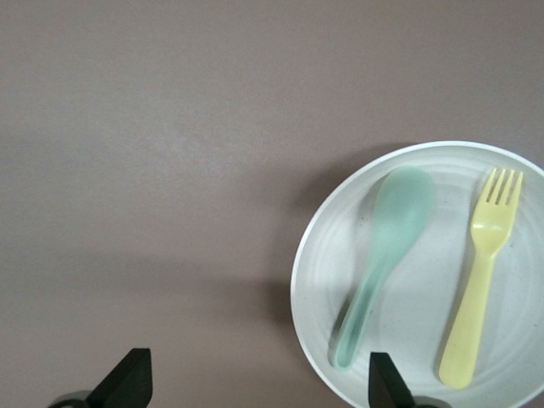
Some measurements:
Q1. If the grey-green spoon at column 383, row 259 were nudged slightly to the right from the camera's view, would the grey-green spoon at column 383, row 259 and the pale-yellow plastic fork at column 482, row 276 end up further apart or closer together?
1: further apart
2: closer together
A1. 2

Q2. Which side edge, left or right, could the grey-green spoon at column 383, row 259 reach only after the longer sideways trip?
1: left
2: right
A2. 1

